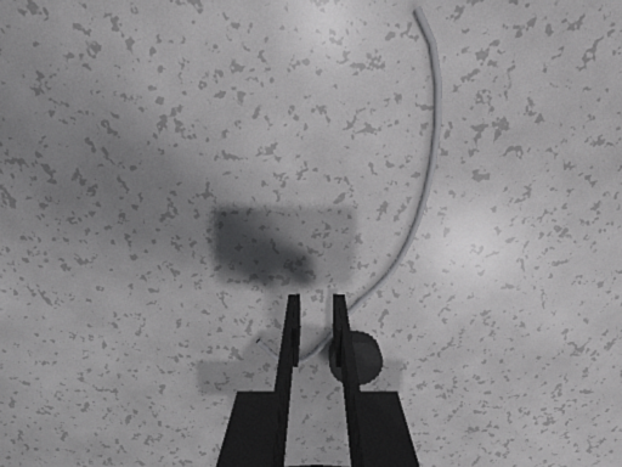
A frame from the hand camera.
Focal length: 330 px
Who's closer to the camera, the surface at (30, 383) or the surface at (140, 27)? Tell me briefly.
Answer: Should be the surface at (140, 27).
Who's closer to the camera, the surface at (171, 371) or the surface at (524, 225)? Tell me briefly.
Answer: Should be the surface at (524, 225).
Who's closer to the camera, the surface at (584, 224) or the surface at (476, 418)? Tell me briefly.
Answer: Should be the surface at (584, 224).
From this vantage point, how far off is the cap at (363, 356)? Tell me briefly.
Answer: Around 19.8 cm.
How far away from the viewer does the surface at (169, 389) sit? Tell me briefly.
Answer: 21.9 cm, roughly.
The cap at (363, 356) to the surface at (169, 389), how far? Tell me briefly.
Answer: It comes to 13.0 cm.
Distance, the surface at (476, 418) to the surface at (140, 27)? Tell me briefly.
Answer: Somewhere around 30.6 cm.
